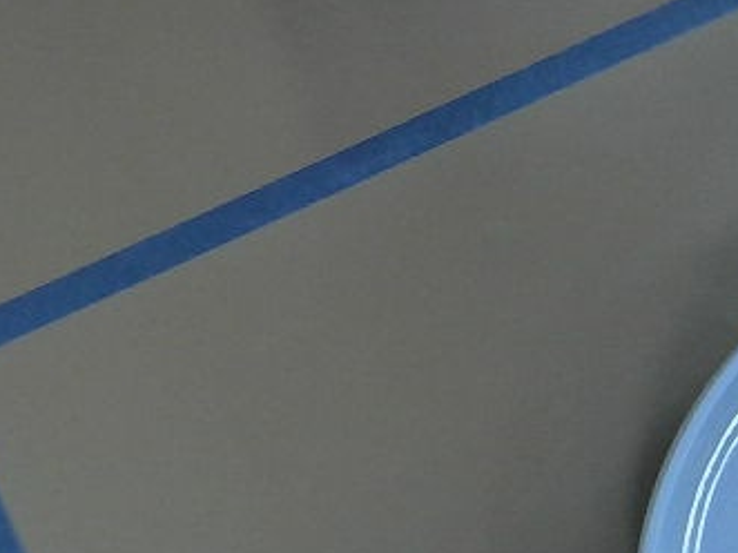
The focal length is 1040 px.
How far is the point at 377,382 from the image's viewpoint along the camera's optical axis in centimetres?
28.1

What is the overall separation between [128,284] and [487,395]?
10.1cm

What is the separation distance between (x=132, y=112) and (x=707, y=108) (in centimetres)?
15.8

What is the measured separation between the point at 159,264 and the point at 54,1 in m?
0.074

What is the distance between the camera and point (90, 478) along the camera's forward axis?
0.269m

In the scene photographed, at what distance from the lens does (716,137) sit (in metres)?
0.295

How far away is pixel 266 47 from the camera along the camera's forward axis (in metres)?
0.272

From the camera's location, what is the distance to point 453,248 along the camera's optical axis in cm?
28.3

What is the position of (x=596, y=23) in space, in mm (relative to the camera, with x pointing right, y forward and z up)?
(62, 287, 70)

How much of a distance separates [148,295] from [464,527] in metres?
0.106

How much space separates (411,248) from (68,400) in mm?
99

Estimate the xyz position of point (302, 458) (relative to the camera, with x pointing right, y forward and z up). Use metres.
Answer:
(-0.018, 0.279, -0.048)

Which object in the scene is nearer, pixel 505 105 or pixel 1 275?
pixel 1 275

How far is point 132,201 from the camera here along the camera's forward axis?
0.878 feet

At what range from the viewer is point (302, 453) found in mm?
279

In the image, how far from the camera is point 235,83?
0.271m

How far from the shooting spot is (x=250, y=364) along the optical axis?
27.5 cm

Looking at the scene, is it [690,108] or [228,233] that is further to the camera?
[690,108]

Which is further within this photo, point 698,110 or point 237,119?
point 698,110

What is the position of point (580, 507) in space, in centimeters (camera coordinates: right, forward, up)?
(5.8, 29.3, -6.3)

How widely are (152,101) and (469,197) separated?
0.291 ft
